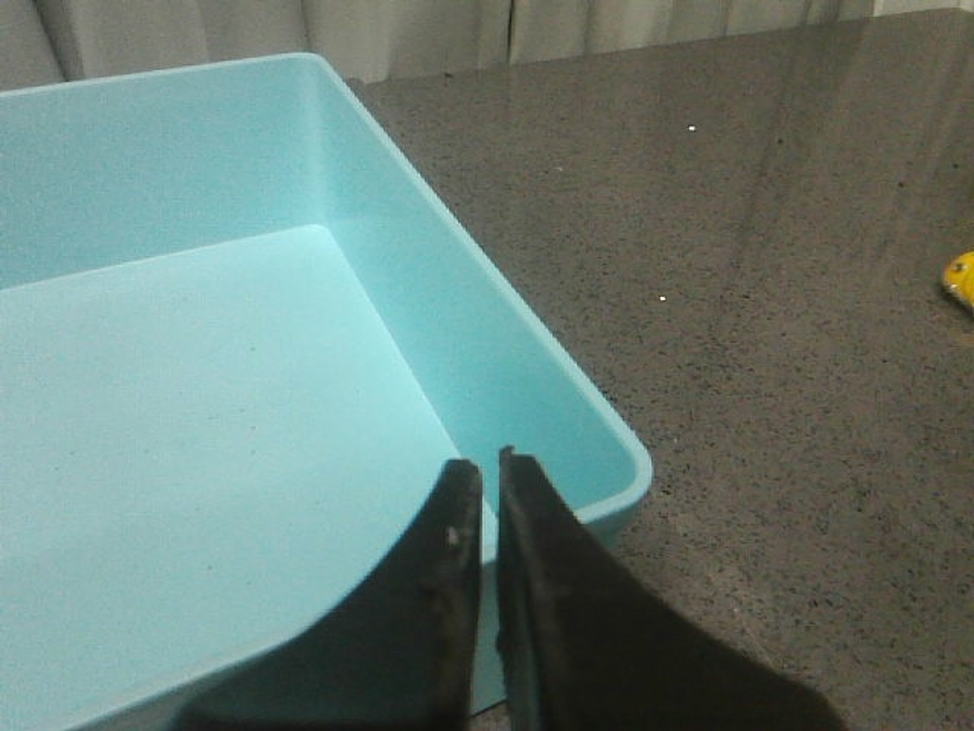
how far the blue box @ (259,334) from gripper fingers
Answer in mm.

281

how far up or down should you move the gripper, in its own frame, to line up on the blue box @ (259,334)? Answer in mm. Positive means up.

-58

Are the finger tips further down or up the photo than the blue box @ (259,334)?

down

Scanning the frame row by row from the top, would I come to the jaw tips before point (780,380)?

no

